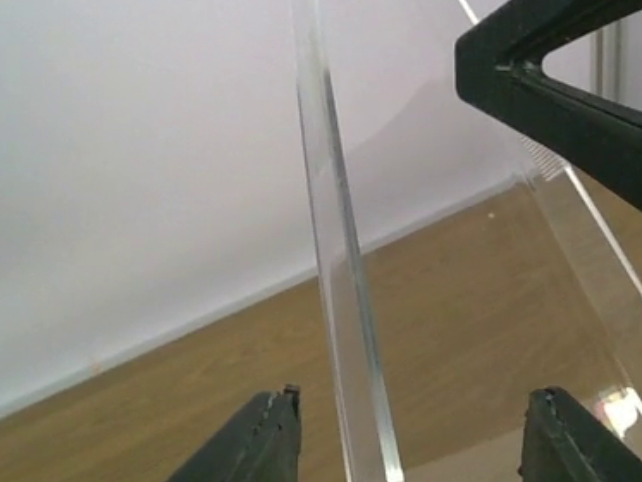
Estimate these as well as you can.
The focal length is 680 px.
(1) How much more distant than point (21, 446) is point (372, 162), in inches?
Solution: 3.9 inches
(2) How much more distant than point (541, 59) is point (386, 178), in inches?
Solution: 21.8 inches
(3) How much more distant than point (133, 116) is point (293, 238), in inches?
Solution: 4.7 inches
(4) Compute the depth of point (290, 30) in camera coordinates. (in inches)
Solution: 23.3 inches
